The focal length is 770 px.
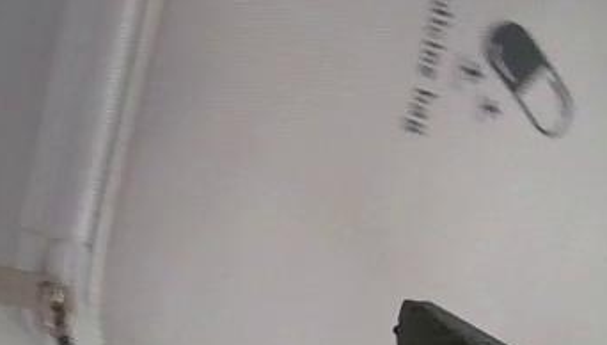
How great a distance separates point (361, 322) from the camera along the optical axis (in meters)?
0.23

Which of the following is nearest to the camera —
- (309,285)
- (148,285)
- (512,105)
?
(148,285)

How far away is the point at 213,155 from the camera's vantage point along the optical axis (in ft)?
0.70

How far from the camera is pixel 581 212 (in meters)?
0.27

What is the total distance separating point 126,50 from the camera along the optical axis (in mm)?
204

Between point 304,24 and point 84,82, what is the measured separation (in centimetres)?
6.5

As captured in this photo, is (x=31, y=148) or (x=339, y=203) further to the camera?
(x=31, y=148)

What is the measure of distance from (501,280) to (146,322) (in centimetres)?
11.5

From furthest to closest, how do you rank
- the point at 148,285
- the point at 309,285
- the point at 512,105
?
the point at 512,105, the point at 309,285, the point at 148,285

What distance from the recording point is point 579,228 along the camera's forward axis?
264mm

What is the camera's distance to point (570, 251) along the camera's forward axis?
263mm

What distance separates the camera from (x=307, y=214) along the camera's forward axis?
0.22m

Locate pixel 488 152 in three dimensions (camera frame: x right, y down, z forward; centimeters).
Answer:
(5.6, -0.6, 25.0)

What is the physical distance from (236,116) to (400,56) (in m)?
0.05

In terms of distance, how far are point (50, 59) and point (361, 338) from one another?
151mm

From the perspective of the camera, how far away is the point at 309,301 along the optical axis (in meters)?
0.22

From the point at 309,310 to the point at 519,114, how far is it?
0.302 feet

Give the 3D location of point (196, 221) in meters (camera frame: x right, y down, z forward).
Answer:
(-0.030, 0.014, 0.210)

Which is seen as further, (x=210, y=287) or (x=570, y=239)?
(x=570, y=239)

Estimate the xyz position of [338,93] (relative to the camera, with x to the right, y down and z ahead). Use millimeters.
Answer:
(9, -22, 229)

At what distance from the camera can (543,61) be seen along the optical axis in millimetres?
259
